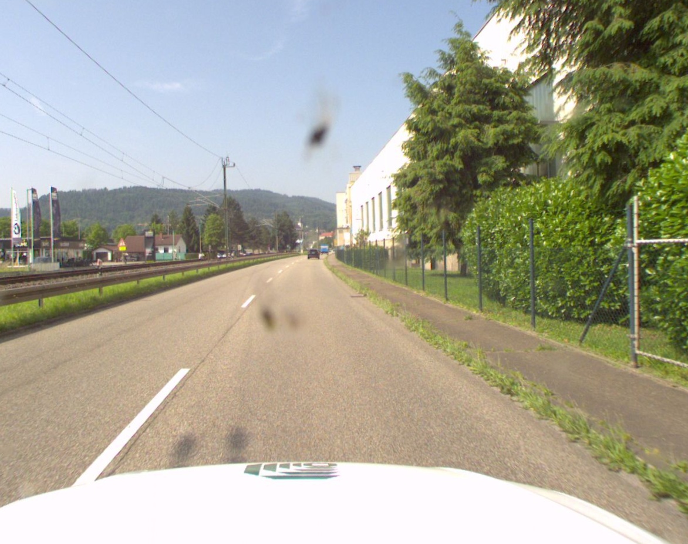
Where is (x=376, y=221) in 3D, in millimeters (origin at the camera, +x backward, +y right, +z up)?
(-63902, 3189, 5650)

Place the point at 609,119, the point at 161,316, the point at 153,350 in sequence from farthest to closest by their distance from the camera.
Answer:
the point at 161,316 → the point at 153,350 → the point at 609,119

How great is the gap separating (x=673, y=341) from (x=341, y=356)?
4148mm

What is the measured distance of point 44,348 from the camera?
8.53 meters

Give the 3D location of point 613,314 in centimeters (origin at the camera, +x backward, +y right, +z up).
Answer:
(-1039, 453, -69)

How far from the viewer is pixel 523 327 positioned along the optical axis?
34.0 feet

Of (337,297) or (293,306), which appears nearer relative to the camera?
(293,306)

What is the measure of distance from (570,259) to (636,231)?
242 cm

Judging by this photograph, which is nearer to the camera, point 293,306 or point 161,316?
point 161,316

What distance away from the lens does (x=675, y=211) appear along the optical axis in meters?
6.78

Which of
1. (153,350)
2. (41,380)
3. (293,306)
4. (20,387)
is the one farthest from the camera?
(293,306)

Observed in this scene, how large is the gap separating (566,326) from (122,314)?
380 inches

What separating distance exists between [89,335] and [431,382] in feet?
20.9

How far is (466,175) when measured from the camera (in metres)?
18.4

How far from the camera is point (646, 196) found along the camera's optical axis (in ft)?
23.5

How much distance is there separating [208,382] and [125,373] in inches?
48.1

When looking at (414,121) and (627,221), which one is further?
(414,121)

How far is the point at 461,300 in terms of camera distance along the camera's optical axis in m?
15.0

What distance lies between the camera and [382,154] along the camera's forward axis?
5793cm

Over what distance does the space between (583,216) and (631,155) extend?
2329 mm

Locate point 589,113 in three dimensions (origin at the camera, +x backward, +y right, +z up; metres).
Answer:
(-8.28, 3.35, 2.19)

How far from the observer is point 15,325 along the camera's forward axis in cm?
1014

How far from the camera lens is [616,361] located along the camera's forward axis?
7.47 meters
